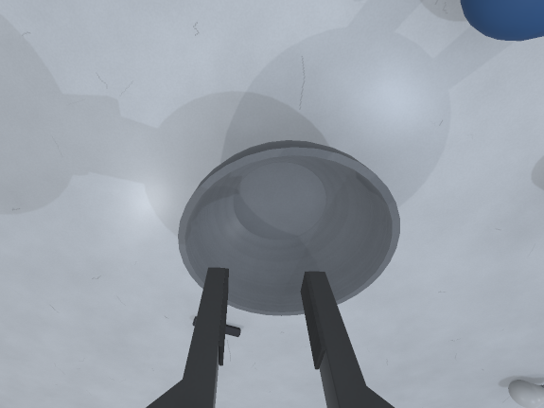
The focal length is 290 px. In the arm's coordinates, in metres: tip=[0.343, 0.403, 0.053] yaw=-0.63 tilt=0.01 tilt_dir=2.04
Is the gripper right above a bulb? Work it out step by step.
Bulb: at (526, 394)
Where the gripper would land: (260, 199)
Error right in the image ≈ 0.232 m
Error up in the image ≈ -0.175 m
Image right, in the arm's axes = (cos(yaw), sin(yaw)) = (cos(-0.63), sin(-0.63)) = (0.808, -0.589)
Image up, in the arm's axes = (-sin(yaw), cos(yaw)) = (0.589, 0.808)
Move = error right × image right + error up × image up = 0.232 × (0.808, -0.589) + (-0.175) × (0.589, 0.808) = (0.084, -0.278) m
Target = tip + move = (0.343, 0.403) + (0.084, -0.278) = (0.427, 0.125) m
Distance to move = √(0.084² + (-0.278)²) = 0.290 m
Lined up (within 0.02 m)? 0.290 ≥ 0.02, so no
